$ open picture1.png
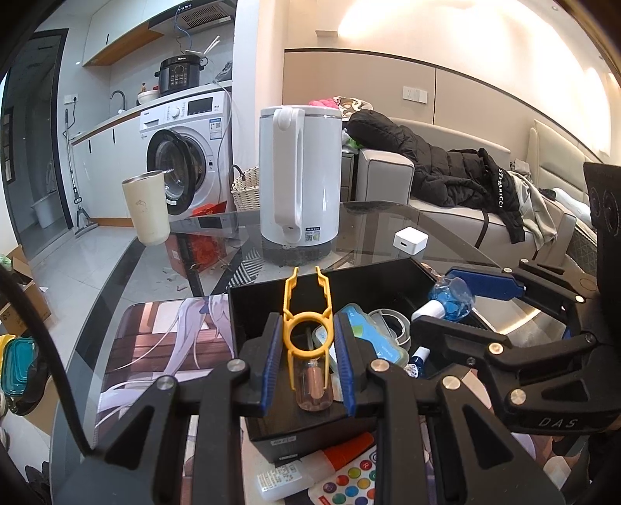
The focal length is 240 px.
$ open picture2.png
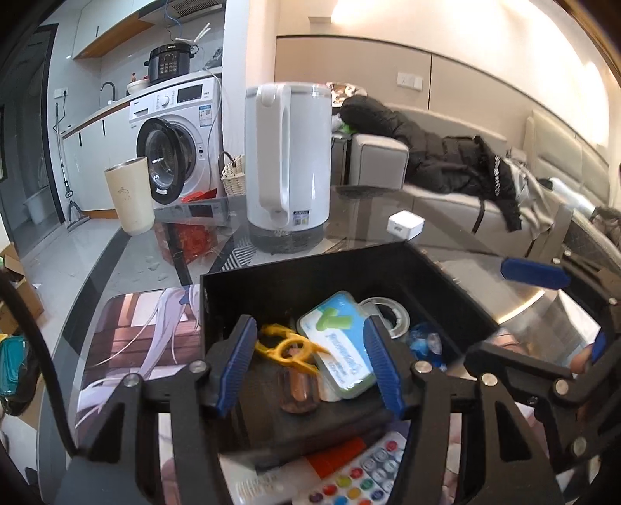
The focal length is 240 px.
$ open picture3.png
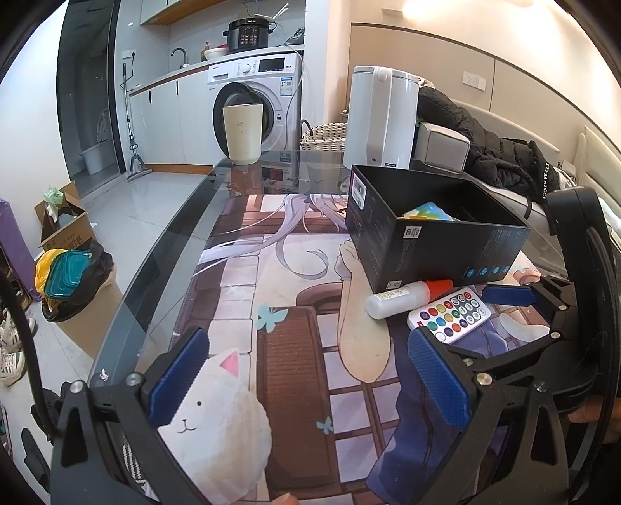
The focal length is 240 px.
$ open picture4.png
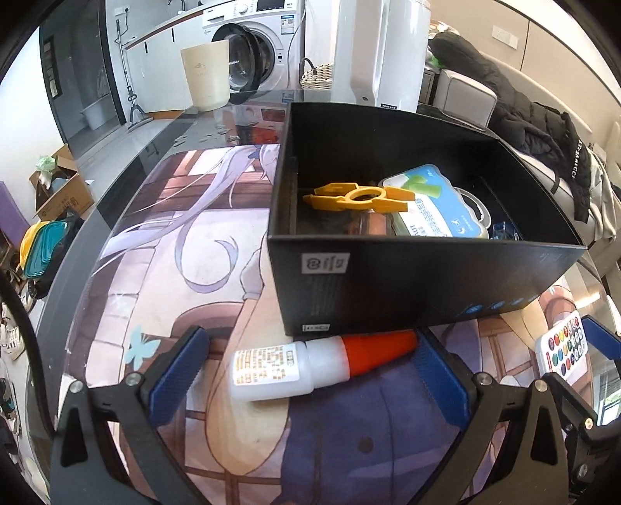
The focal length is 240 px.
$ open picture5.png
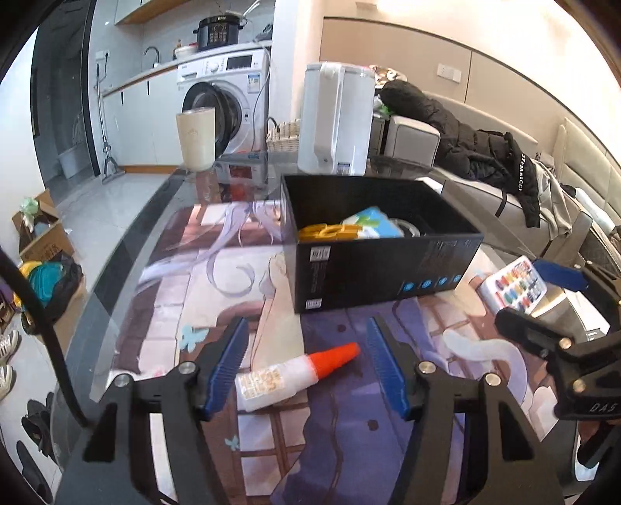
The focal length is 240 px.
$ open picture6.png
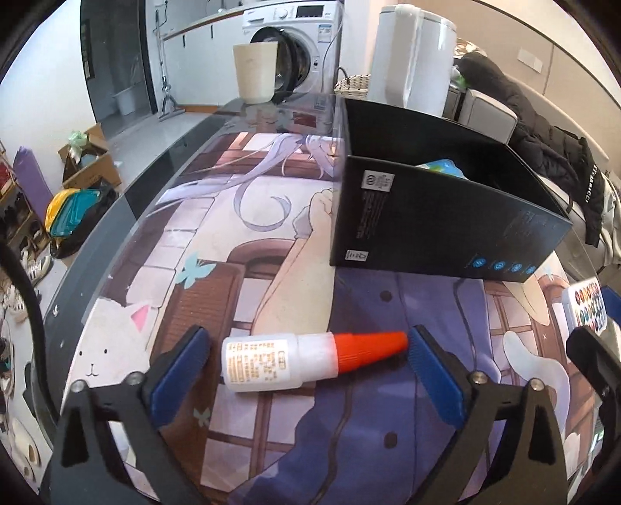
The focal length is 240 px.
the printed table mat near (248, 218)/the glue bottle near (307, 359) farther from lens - the printed table mat
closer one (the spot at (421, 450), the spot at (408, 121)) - the spot at (421, 450)
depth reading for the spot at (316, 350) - 0.095 m
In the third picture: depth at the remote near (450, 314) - 0.168 m
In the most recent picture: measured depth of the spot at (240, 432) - 0.085 m
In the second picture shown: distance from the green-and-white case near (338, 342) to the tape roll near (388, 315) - 0.060 m
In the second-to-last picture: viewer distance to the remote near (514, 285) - 0.119 m
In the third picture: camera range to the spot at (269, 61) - 0.931 m
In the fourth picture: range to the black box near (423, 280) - 0.074 m
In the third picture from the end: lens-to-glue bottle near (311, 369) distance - 0.091 m
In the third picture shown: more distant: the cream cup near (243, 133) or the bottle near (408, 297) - the cream cup
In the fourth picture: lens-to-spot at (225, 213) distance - 0.168 m
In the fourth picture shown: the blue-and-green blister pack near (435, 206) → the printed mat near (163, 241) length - 0.188 m
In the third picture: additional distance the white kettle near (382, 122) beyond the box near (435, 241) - 0.163 m
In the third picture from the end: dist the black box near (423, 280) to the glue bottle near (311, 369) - 0.056 m
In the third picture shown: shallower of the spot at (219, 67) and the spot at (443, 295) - the spot at (443, 295)
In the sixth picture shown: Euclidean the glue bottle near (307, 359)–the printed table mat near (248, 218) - 0.116 m
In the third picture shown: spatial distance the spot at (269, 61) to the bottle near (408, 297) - 1.343 m
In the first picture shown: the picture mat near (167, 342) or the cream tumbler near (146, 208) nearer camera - the picture mat
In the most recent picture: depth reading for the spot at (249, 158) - 0.230 m
